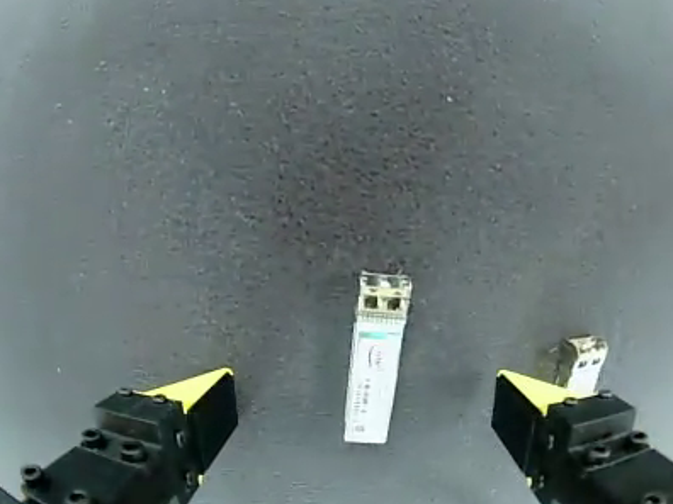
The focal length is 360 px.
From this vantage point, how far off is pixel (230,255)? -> approx. 4.1 inches
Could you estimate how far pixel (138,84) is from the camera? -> approx. 3.8 inches
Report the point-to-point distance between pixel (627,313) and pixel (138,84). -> approx. 7.8 inches
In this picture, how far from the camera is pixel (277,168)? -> approx. 3.9 inches
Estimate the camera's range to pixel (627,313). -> approx. 4.1 inches
